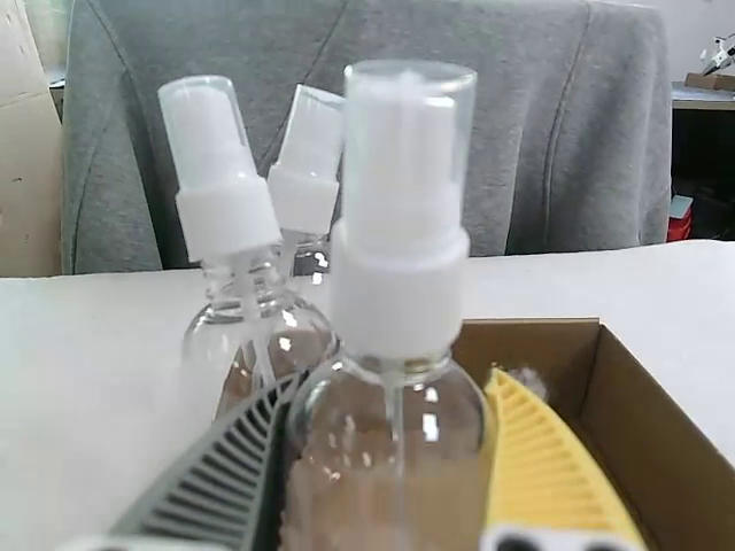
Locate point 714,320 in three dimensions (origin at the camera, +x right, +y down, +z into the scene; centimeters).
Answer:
(23.4, 2.9, 35.1)

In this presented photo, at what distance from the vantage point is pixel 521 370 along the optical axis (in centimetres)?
24.6

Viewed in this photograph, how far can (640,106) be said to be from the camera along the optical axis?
1.489ft

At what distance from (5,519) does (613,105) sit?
1.631ft

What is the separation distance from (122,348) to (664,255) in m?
0.426

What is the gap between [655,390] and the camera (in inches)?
7.76

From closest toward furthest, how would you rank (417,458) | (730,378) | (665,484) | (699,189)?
(417,458), (665,484), (730,378), (699,189)

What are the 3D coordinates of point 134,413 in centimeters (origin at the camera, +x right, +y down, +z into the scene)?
(-11.3, 6.6, 25.3)

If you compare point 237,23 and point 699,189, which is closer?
point 237,23

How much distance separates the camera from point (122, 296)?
35.7cm

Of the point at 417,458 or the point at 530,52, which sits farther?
the point at 530,52

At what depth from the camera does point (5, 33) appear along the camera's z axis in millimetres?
1126

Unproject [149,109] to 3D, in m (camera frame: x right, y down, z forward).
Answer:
(-0.170, -0.131, 0.406)

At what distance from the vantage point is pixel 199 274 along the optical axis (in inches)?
15.44

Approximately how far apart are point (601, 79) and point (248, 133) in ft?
0.975

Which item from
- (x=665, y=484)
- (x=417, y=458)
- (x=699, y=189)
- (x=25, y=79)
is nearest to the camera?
(x=417, y=458)

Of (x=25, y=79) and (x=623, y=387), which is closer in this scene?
(x=623, y=387)

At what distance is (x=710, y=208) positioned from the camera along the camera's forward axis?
184.0 centimetres

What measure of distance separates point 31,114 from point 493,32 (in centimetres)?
122.6

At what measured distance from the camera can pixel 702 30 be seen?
7.191 ft

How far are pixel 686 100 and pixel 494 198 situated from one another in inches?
62.45

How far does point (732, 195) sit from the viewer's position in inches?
71.55

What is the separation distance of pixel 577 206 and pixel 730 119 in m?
1.751
